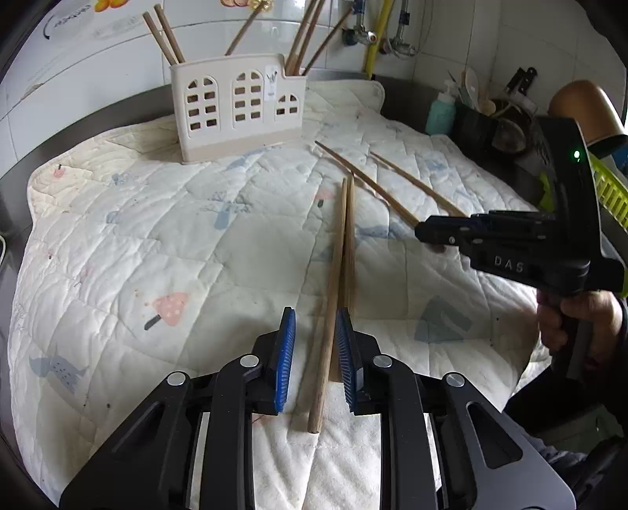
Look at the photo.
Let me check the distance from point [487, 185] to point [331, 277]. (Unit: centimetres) 33.9cm
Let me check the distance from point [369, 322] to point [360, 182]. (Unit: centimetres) 17.4cm
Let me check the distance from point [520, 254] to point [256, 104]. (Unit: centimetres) 32.9cm
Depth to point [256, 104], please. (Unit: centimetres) 27.3cm
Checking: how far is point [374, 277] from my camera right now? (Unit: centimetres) 17.3cm
